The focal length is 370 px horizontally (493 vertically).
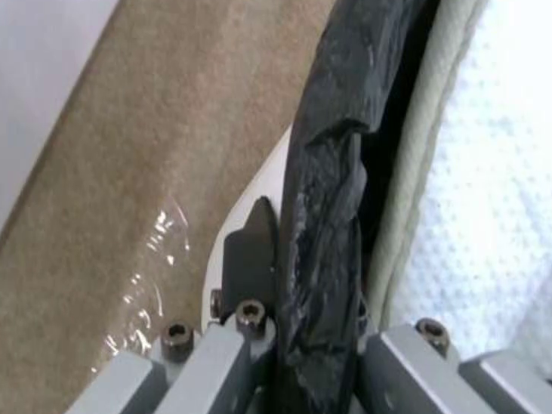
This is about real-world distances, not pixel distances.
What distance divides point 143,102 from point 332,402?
438 mm

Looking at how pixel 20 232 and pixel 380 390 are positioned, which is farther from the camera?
pixel 20 232

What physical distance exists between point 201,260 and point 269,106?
174mm

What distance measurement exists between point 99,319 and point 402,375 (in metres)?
0.360

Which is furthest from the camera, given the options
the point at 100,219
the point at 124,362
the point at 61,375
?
the point at 100,219

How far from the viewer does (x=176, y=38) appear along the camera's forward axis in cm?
49.9

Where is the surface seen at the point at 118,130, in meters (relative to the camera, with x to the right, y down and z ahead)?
(-0.195, -0.071, 0.442)

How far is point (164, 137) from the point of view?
1.464 feet

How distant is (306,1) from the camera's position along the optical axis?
537 mm

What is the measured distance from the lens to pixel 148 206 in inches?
16.32

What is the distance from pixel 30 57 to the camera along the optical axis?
1.201ft

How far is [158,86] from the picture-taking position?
1.543ft

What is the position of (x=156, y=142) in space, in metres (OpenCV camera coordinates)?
(-0.147, -0.060, 0.443)

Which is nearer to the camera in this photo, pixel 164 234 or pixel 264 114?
pixel 164 234

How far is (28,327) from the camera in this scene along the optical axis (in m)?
0.355

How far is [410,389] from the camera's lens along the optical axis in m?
0.079

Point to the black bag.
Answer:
(334, 142)

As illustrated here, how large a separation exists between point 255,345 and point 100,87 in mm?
451
